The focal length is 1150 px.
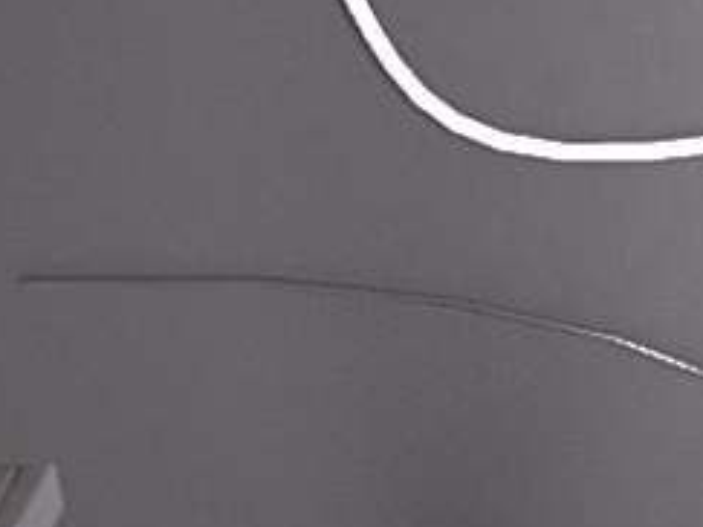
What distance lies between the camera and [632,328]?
1.145 ft

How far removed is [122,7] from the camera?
312 millimetres

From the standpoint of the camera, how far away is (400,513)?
400 millimetres

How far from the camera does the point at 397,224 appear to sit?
1.110ft

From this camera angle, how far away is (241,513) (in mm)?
407

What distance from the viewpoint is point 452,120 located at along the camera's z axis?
0.314 m

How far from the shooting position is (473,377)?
1.199ft
